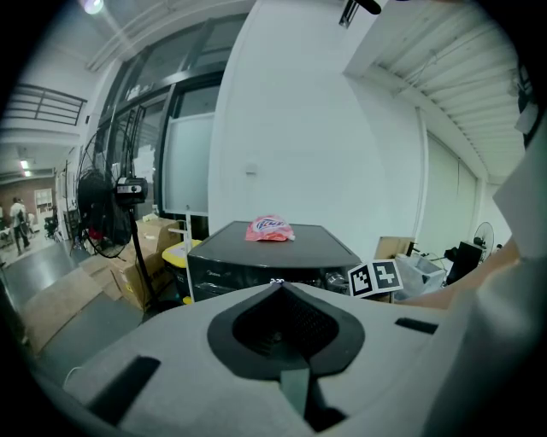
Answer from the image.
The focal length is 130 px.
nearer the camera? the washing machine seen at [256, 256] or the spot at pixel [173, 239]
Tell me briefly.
Closer: the washing machine seen at [256, 256]
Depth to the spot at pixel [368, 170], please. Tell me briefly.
I'd estimate 39.1 inches.
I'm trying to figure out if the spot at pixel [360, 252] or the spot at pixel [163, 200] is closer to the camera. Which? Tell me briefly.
The closer one is the spot at pixel [360, 252].
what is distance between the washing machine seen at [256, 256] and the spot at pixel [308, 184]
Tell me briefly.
Looks like 32.2 inches.
